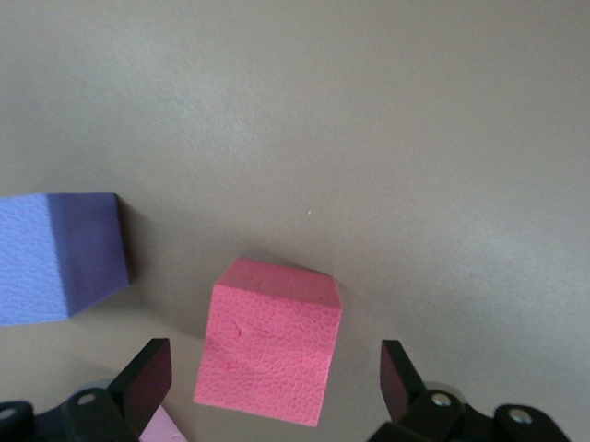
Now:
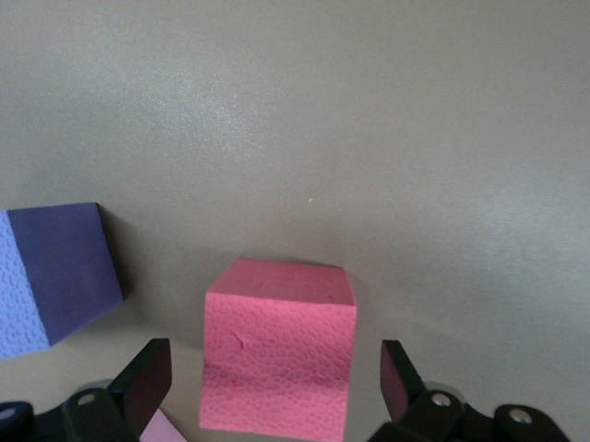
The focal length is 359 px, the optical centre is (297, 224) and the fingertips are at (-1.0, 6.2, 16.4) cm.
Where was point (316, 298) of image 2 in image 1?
[308, 299]
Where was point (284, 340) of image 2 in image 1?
[277, 332]
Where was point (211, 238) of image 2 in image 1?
[217, 236]
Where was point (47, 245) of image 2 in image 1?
[74, 228]
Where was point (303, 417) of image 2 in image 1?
[286, 401]
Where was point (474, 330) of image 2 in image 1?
[441, 342]
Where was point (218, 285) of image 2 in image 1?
[223, 279]
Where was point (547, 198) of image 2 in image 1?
[514, 233]
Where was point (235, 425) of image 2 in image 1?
[225, 403]
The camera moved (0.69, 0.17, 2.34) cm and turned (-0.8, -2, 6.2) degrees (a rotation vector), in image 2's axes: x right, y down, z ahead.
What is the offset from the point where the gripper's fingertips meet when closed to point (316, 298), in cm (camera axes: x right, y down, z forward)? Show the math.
Match in image 1: (308, 299)
Lens distortion: small
Without the rotation = (308, 299) rotated by (0.8, 2, -6.2) degrees = (328, 292)
Shift in x = 328 − 316 = 12 px
Pixels from centre = 328 − 297 = 31 px
Depth = (focal length × move right − pixels from centre × move ahead) ÷ shift = (359 × 0.69 − 31 × 2.34) ÷ 12 = (247.71 − 72.54) ÷ 12 = 175.17 ÷ 12 = 14.6 cm
Right of the camera = (x − centre x) × depth ÷ focal length = (316 − 297) × 14.6 ÷ 359 = 0.8 cm
Down from the camera = (y − centre y) × depth ÷ focal length = (298 − 224) × 14.6 ÷ 359 = 3.0 cm
From the fingertips = (right, down, depth) − fingertips = (0.8, 3.0, 14.6) − (-1.0, 6.2, 16.4) = (1.8, -3.2, -1.8) cm
Between the fingers? no
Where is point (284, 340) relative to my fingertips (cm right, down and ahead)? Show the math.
Match in image 1: (277, 332)
Lens distortion: small
Without the rotation = (277, 332) rotated by (0.8, 2, -6.2) degrees = (301, 327)
Shift in x = 301 − 284 = 17 px
Pixels from centre = 301 − 297 = 4 px
Depth = (focal length × move right − pixels from centre × move ahead) ÷ shift = (359 × 0.69 − 4 × 2.34) ÷ 17 = (247.71 − 9.36) ÷ 17 = 238.35 ÷ 17 = 14.0 cm
Right of the camera = (x − centre x) × depth ÷ focal length = (284 − 297) × 14.0 ÷ 359 = -0.5 cm
Down from the camera = (y − centre y) × depth ÷ focal length = (340 − 224) × 14.0 ÷ 359 = 4.5 cm
From the fingertips = (right, down, depth) − fingertips = (-0.5, 4.5, 14.0) − (-1.0, 6.2, 16.4) = (0.5, -1.7, -2.4) cm
Between the fingers? no
